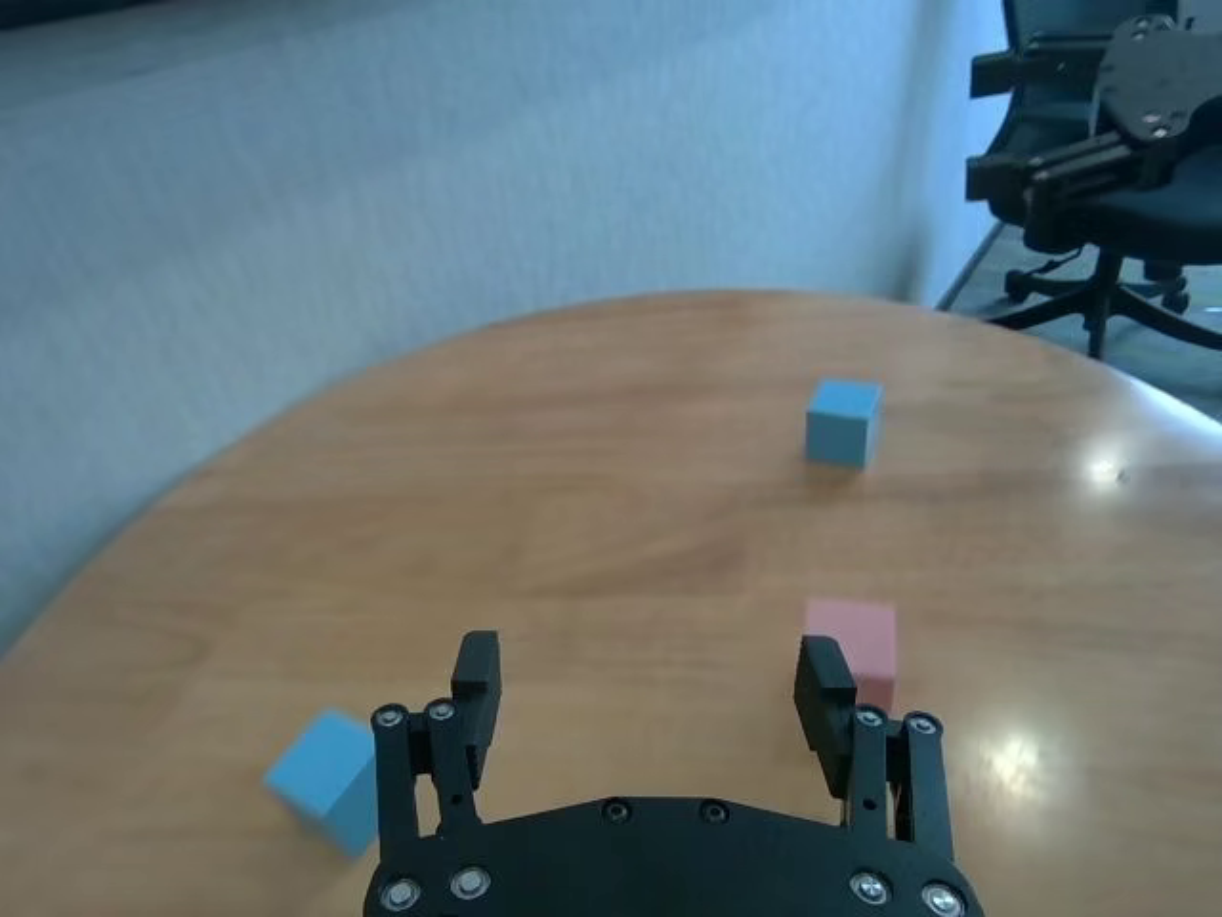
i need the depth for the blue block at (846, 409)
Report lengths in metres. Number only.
0.360
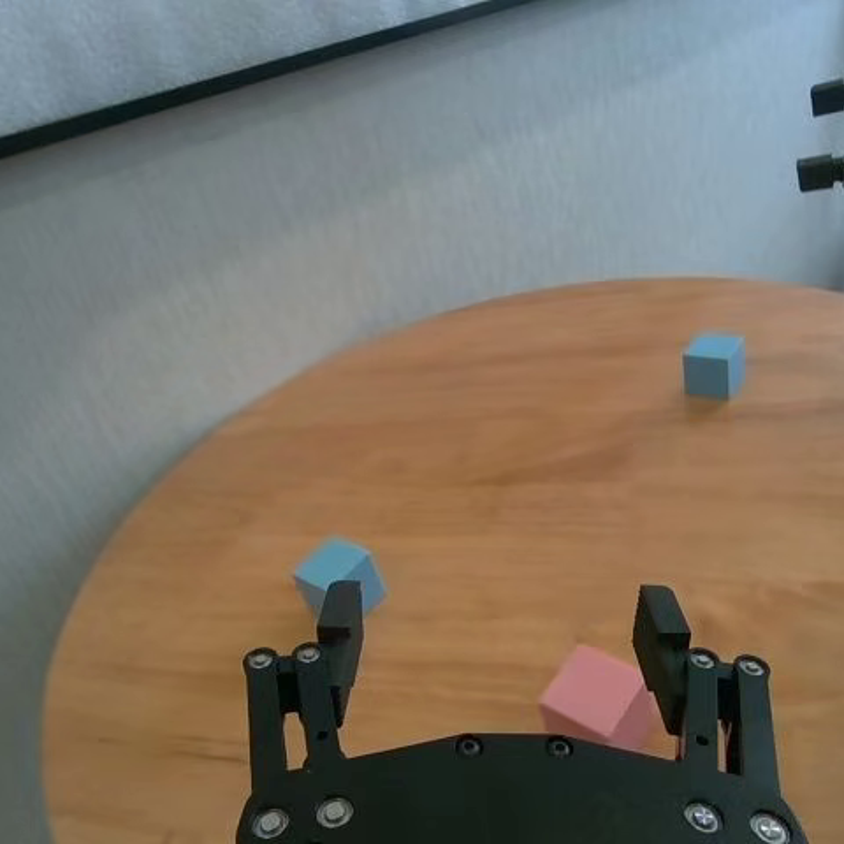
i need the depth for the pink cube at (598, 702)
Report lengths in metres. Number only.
0.248
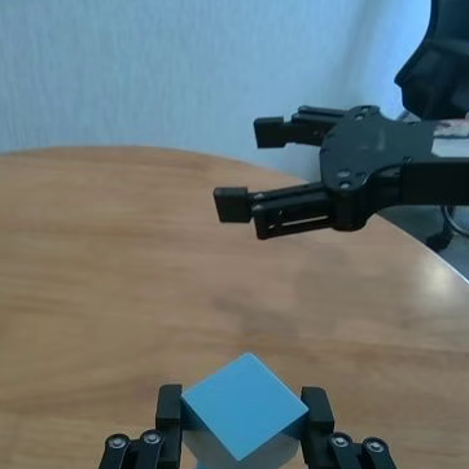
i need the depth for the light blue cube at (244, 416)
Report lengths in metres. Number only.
0.160
